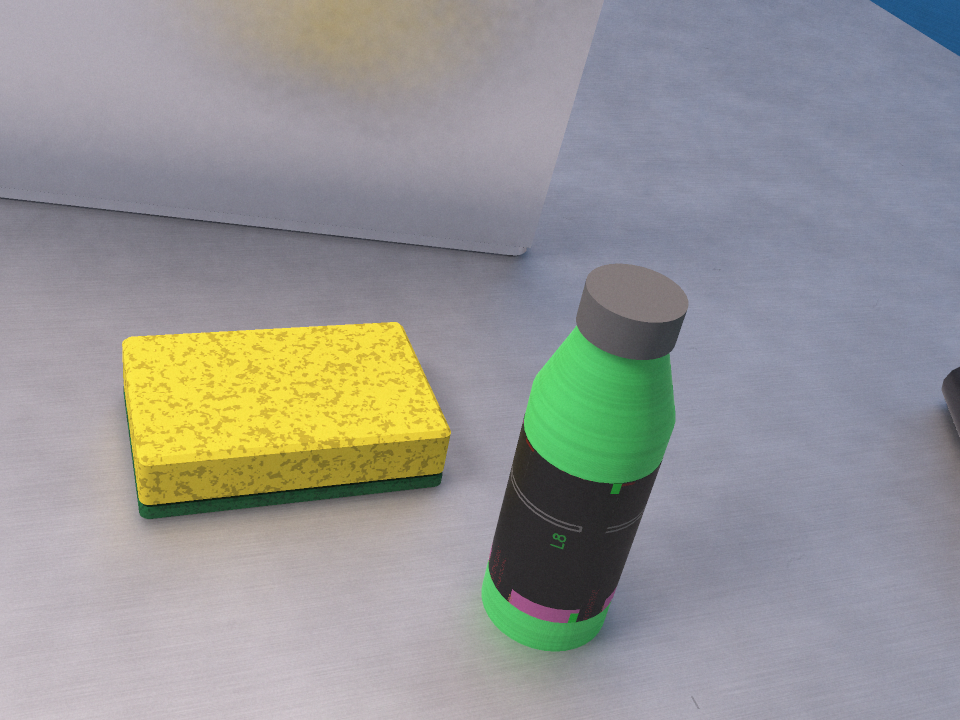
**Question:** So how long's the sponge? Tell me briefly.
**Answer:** Approximately 11.4 cm.

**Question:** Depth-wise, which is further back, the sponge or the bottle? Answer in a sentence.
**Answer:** I'd go with the sponge.

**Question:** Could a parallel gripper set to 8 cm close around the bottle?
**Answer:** Yes.

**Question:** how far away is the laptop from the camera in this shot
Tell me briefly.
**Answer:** Depth: 50.2 cm.

